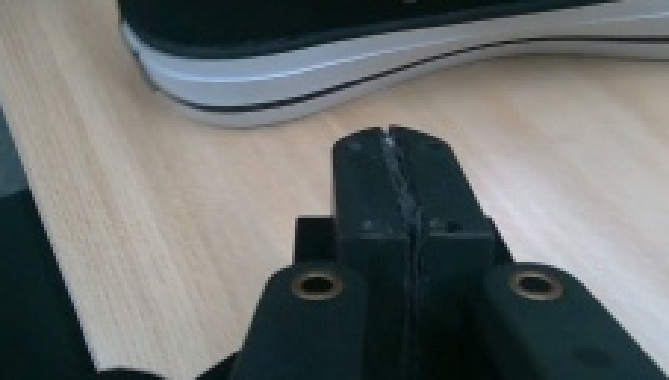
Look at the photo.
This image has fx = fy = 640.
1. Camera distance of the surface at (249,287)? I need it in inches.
approx. 6.7 in
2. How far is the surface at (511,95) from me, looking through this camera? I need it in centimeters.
approx. 18.6 cm
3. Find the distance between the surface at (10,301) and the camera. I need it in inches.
approx. 10.3 in
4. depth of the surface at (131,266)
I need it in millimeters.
approx. 178 mm
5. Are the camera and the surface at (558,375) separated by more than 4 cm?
yes
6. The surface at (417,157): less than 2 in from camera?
no
